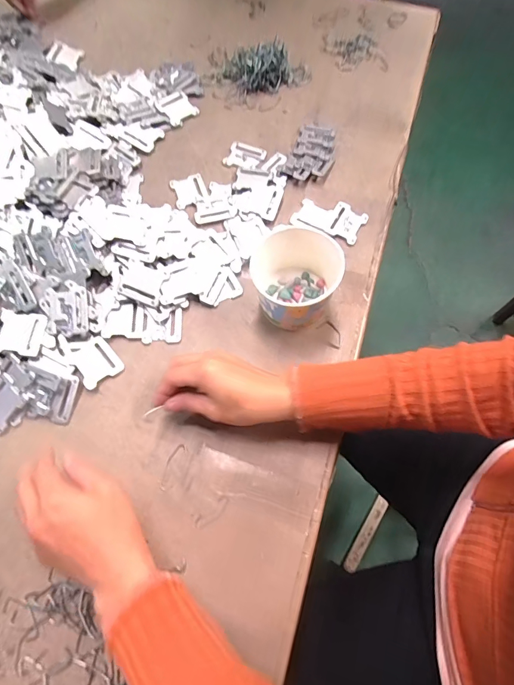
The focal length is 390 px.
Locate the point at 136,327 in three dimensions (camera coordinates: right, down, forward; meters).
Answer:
(-0.136, -0.016, 0.448)

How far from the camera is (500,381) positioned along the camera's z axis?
11.77 inches

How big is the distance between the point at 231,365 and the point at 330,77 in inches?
20.99

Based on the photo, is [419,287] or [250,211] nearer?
[250,211]

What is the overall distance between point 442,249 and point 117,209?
4.530 ft

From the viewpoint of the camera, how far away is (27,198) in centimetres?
47.8

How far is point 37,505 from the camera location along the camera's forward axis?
0.298 metres

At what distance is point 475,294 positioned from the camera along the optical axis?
4.800ft

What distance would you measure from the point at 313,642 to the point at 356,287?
408 mm

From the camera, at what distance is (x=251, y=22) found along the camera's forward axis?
2.193 feet

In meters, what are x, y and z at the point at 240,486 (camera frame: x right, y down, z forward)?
(-0.016, 0.143, 0.378)

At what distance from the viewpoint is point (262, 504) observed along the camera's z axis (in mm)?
371

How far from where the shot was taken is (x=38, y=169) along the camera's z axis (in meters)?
0.485

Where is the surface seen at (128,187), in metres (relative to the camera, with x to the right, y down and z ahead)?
(-0.168, -0.204, 0.529)

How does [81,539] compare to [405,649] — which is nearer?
[81,539]

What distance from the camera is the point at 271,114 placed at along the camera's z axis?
0.583m

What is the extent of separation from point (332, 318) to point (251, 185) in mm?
215

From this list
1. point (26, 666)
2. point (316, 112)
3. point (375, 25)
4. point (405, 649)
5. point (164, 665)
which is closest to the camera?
point (164, 665)

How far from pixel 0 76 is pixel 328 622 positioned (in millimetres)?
797

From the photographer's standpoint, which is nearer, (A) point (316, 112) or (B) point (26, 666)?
(B) point (26, 666)

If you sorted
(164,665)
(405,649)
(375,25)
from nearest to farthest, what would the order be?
(164,665), (405,649), (375,25)

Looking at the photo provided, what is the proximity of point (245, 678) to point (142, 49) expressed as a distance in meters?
0.819

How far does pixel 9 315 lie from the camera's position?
437mm
